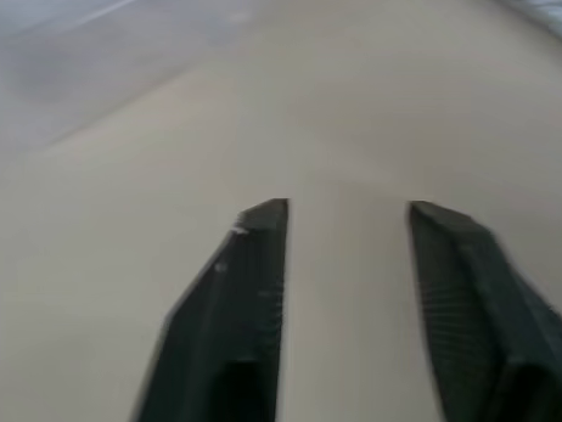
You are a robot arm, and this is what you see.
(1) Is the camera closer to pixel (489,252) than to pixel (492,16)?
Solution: yes
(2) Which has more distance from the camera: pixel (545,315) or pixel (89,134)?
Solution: pixel (89,134)
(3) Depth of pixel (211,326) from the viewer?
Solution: ~2.5 inches
